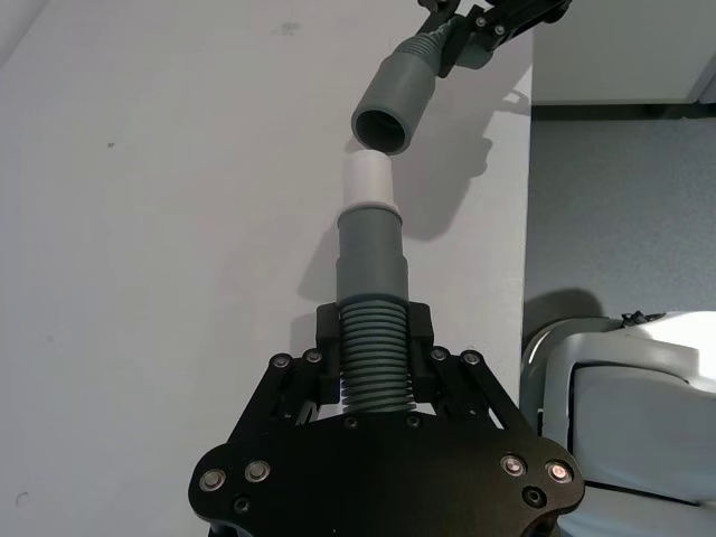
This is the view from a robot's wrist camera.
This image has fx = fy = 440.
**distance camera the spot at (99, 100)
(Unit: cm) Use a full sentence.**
The distance from the camera to the spot at (99, 100) is 41.3 centimetres.

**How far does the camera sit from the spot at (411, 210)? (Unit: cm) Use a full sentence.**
The distance between the camera and the spot at (411, 210) comes out to 30.5 centimetres.

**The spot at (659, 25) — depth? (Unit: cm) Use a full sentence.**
The spot at (659, 25) has a depth from the camera of 103.6 centimetres.

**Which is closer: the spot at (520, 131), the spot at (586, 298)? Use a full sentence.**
When the spot at (520, 131) and the spot at (586, 298) are compared by distance to the camera, the closer is the spot at (520, 131).

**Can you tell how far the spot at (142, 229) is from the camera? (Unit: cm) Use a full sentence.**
The estimated depth of the spot at (142, 229) from the camera is 33.2 centimetres.

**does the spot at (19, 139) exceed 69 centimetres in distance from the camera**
no

